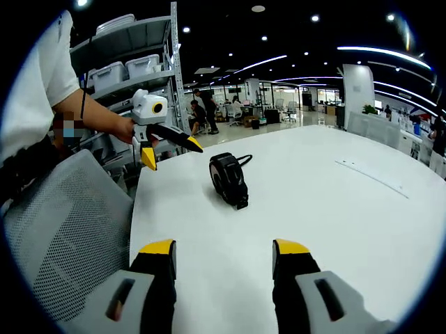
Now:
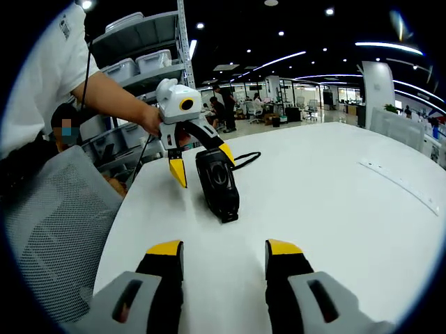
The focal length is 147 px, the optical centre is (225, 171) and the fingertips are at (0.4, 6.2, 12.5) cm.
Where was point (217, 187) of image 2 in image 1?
[232, 182]
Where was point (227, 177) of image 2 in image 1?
[239, 174]
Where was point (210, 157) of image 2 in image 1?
[226, 160]
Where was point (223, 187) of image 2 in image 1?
[236, 182]
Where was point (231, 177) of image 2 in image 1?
[241, 174]
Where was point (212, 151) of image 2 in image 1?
[226, 155]
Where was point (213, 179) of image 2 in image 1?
[230, 176]
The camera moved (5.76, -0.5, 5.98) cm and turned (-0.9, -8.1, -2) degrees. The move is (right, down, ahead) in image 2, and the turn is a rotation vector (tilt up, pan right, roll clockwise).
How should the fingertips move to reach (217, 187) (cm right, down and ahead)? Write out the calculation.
Same point in image 1: (232, 182)
Lens distortion: small
With the camera's turn undone = (232, 182) rotated by (0.9, 8.1, 2) degrees = (253, 180)
Disparity in x = 253 − 217 = 36 px
Pixels from centre = 253 − 225 = 28 px
Depth = (focal length × move right − pixels from centre × move ahead) / disparity = (147 × 5.76 − 28 × 5.98) / 36 = (846.72 − 167.44) / 36 = 679.28 / 36 = 18.9 cm
Right of the camera = (x − centre x) × depth / focal length = (217 − 225) × 18.9 / 147 = -1.0 cm
Down from the camera = (y − centre y) × depth / focal length = (187 − 171) × 18.9 / 147 = 2.1 cm
From the fingertips = (right, down, depth) − fingertips = (-1.0, 2.1, 18.9) − (0.4, 6.2, 12.5) = (-1.4, -4.1, 6.4) cm
Between the fingers? no
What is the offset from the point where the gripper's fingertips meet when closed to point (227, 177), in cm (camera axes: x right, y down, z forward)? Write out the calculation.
Same point in image 1: (239, 174)
Lens distortion: small
With the camera's turn undone = (239, 174) rotated by (0.9, 8.1, 2) degrees = (260, 173)
Disparity in x = 260 − 227 = 33 px
Pixels from centre = 260 − 225 = 35 px
Depth = (focal length × move right − pixels from centre × move ahead) / disparity = (147 × 5.76 − 35 × 5.98) / 33 = (846.72 − 209.3) / 33 = 637.42 / 33 = 19.3 cm
Right of the camera = (x − centre x) × depth / focal length = (227 − 225) × 19.3 / 147 = 0.3 cm
Down from the camera = (y − centre y) × depth / focal length = (177 − 171) × 19.3 / 147 = 0.8 cm
From the fingertips = (right, down, depth) − fingertips = (0.3, 0.8, 19.3) − (0.4, 6.2, 12.5) = (-0.1, -5.4, 6.8) cm
Between the fingers? no
